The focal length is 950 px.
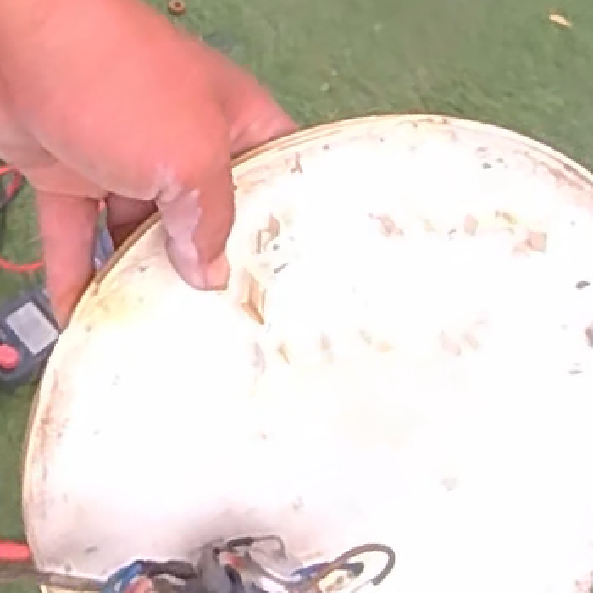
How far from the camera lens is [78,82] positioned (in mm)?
258

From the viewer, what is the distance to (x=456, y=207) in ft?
1.202

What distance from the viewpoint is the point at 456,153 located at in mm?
359

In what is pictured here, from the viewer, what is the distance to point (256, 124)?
0.324 m

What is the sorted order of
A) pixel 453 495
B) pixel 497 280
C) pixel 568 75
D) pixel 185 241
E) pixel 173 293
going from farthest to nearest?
1. pixel 568 75
2. pixel 453 495
3. pixel 497 280
4. pixel 173 293
5. pixel 185 241

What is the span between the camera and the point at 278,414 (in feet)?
1.246

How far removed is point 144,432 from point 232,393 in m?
0.036

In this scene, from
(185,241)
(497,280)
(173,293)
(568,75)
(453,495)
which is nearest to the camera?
(185,241)

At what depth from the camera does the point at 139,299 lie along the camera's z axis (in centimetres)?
34.0

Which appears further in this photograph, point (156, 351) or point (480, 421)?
point (480, 421)

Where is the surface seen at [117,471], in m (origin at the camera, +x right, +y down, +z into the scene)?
(-0.068, 0.066, 0.365)

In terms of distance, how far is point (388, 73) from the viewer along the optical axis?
800 mm

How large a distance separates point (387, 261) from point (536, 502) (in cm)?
14.6

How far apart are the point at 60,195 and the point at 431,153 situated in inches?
5.38

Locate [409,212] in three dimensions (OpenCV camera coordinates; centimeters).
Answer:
(4.2, -3.2, 36.0)

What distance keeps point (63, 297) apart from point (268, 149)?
0.090m

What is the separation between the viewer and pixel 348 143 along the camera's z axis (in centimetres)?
34.2

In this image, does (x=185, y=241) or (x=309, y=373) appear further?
(x=309, y=373)

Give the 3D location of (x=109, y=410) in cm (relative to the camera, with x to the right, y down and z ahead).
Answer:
(-6.9, 4.2, 35.3)

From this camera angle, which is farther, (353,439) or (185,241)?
(353,439)

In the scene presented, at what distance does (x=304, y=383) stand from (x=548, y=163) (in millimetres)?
126

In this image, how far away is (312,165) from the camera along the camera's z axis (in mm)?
342

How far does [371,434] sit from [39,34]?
0.218 m
